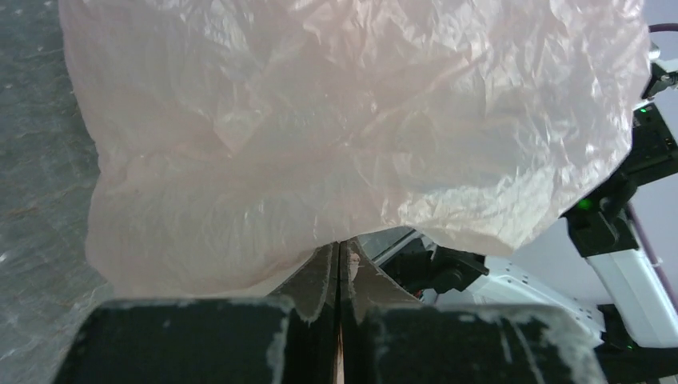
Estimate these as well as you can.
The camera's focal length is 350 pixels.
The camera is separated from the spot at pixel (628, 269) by 16 inches.
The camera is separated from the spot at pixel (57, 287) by 10 inches.
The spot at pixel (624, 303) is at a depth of 17 inches.
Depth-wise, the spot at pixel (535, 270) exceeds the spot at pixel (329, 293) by 27 inches.
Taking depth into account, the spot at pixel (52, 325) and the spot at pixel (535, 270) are 32 inches apart.
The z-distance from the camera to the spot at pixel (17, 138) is 10 inches.
